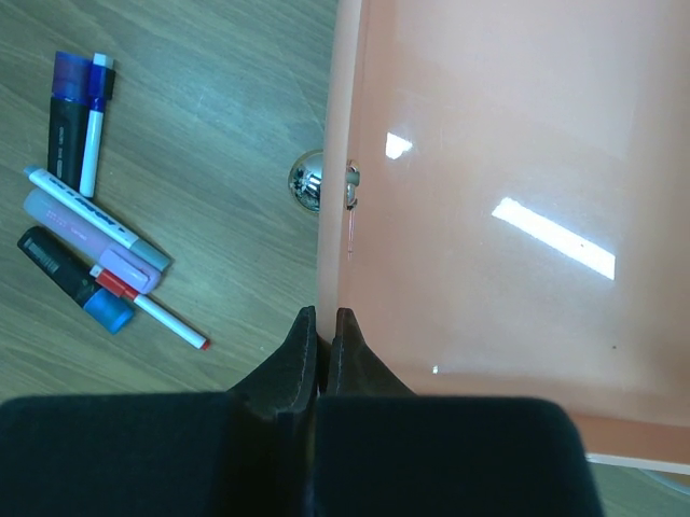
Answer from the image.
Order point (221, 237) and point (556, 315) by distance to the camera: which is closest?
point (556, 315)
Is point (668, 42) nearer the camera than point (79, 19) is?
Yes
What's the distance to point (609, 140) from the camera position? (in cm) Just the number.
16.8
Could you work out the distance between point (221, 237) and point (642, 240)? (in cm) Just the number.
28.5
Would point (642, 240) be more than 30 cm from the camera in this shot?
No
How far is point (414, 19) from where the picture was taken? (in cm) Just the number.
16.2
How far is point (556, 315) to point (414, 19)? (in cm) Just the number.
13.4
